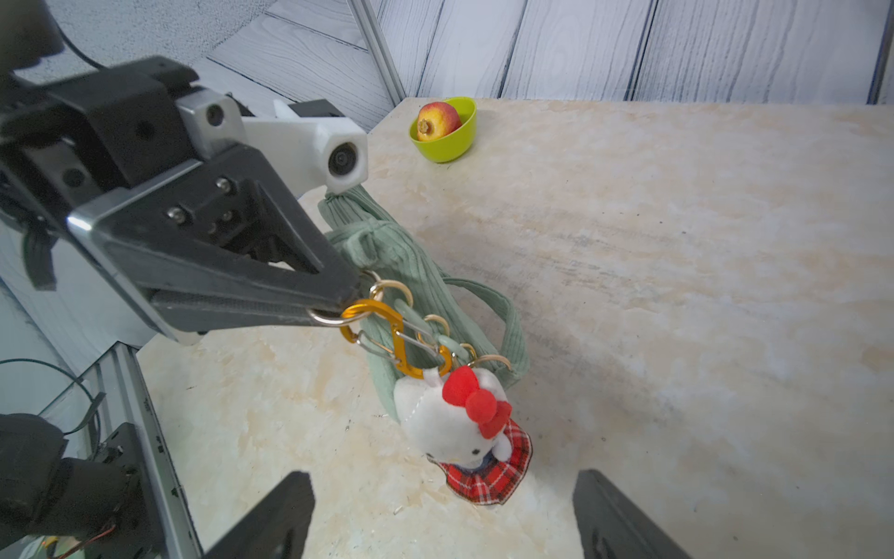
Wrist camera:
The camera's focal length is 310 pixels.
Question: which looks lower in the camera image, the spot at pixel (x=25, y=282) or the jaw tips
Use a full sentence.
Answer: The jaw tips are lower in the camera image.

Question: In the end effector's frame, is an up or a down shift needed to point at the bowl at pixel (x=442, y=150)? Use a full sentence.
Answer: In the gripper's own frame, the vertical direction toward the bowl at pixel (x=442, y=150) is up.

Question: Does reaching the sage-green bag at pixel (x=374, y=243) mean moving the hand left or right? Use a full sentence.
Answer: Horizontally, the sage-green bag at pixel (x=374, y=243) is offset from the gripper to the left.

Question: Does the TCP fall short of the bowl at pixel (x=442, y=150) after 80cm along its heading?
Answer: No.

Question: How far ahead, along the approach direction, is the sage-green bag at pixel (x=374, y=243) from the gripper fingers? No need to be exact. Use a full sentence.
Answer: Along the tool axis, the sage-green bag at pixel (x=374, y=243) sits beyond the tool tip by 8cm.

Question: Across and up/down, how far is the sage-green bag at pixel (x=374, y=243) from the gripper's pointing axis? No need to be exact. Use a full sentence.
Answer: The in-plane displacement from the gripper axis to the sage-green bag at pixel (x=374, y=243) amounts to 3cm to the left and 4cm up.

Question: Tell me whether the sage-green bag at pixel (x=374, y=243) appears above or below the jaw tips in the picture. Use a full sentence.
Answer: In the picture, the sage-green bag at pixel (x=374, y=243) is above the jaw tips.

